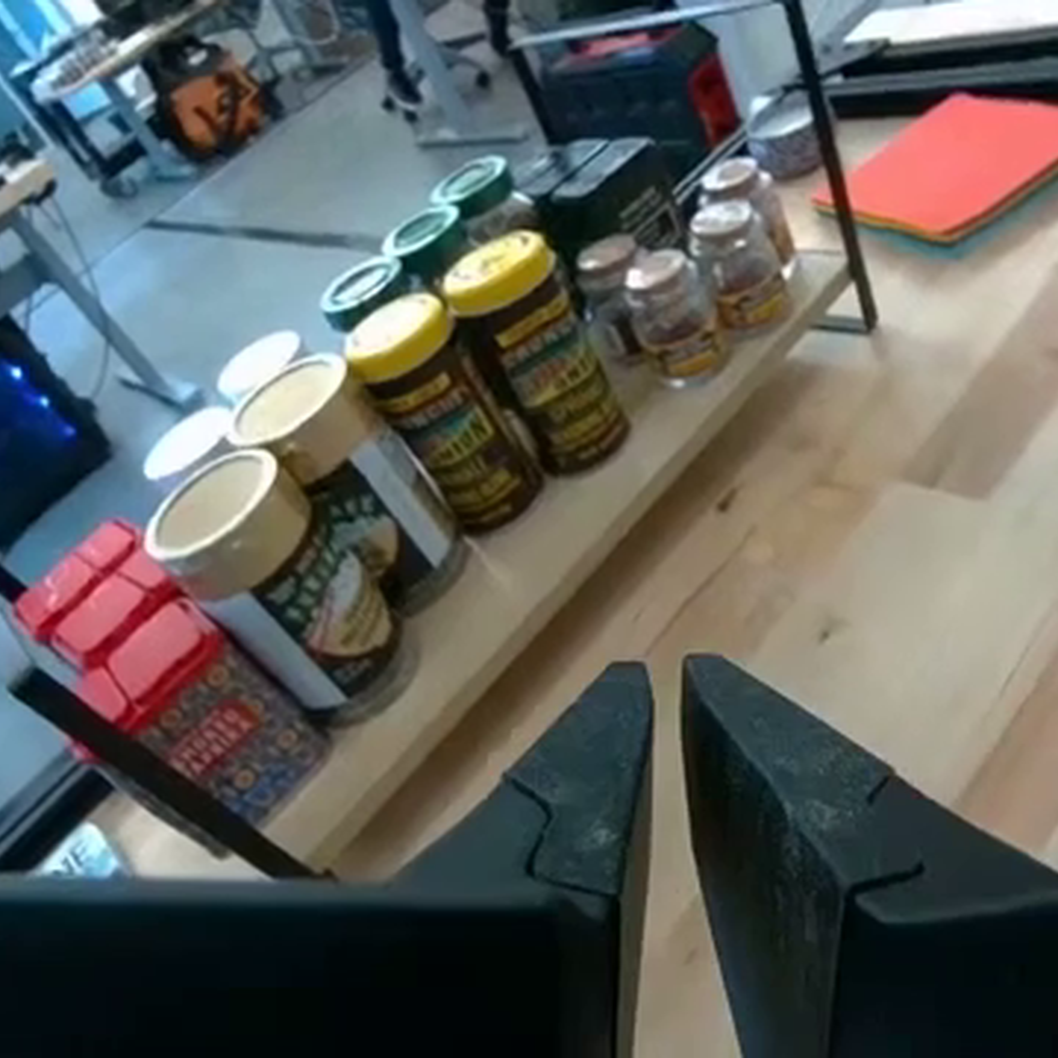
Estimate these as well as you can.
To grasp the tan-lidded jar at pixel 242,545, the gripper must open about 5.0 centimeters.
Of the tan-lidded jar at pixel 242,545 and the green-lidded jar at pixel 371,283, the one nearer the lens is the tan-lidded jar.
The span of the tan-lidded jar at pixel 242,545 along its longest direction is 12.1 centimeters.
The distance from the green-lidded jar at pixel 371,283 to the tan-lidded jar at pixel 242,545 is 17.1 centimeters.
